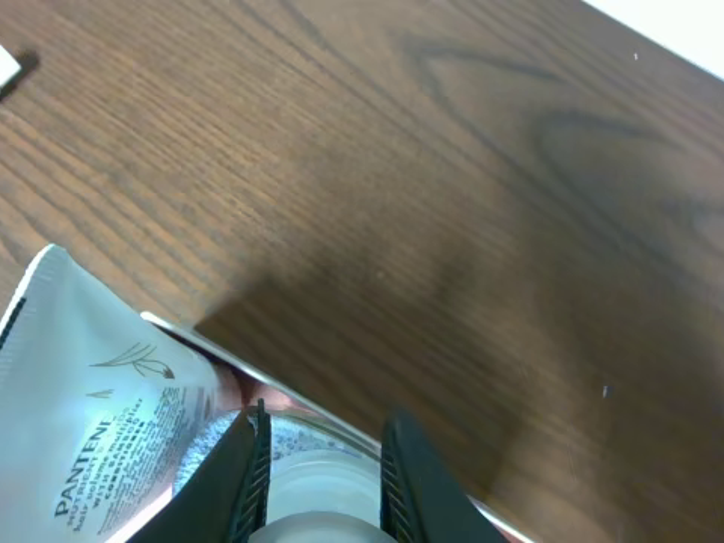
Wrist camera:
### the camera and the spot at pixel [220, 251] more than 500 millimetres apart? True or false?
False.

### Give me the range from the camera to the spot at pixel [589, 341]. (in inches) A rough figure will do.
12 inches.

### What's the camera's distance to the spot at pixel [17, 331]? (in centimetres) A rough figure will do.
7 centimetres.

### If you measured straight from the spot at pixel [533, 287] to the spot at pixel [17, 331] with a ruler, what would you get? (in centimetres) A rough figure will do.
28 centimetres.

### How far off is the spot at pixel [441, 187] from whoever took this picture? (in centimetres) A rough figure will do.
31 centimetres.

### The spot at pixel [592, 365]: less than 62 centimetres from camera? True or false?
True.

